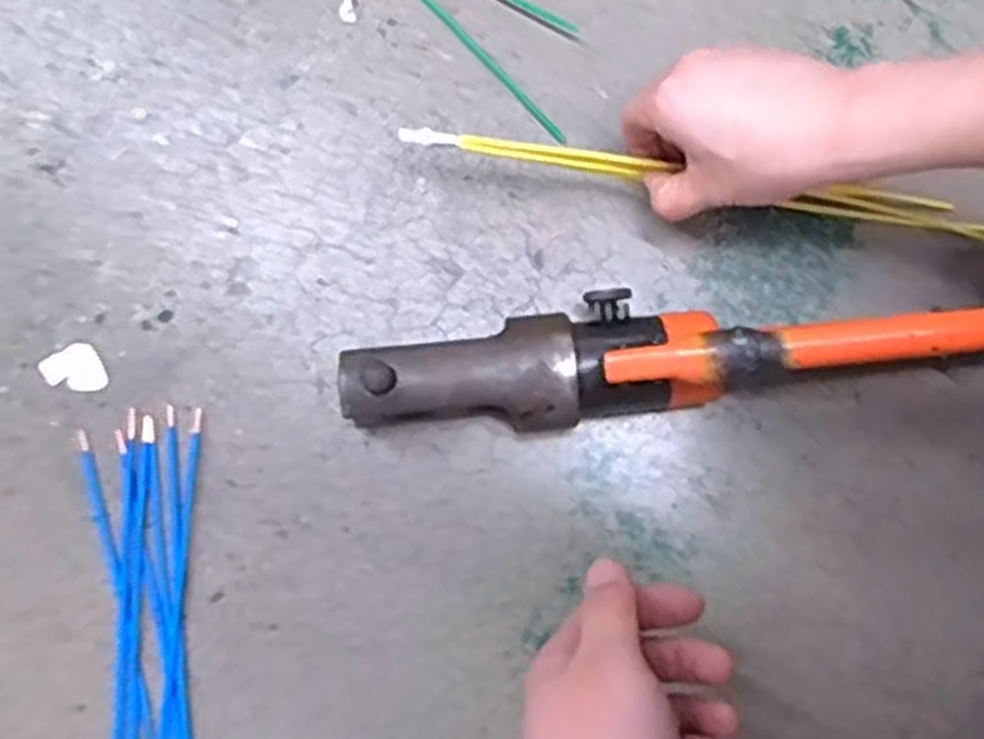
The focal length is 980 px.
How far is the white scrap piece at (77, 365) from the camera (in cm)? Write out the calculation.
Opposite edges: (37, 370), (106, 370)
True size ~ 4.0 cm
Size in pixels = 106 - 37 = 69 px
Depth = focal length * true size / size in pixels = 980 * 4.0 / 69 = 56.8 cm
